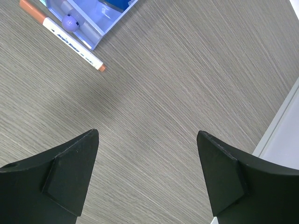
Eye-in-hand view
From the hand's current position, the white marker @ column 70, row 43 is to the left.
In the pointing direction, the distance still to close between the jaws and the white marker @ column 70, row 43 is 14.0cm.
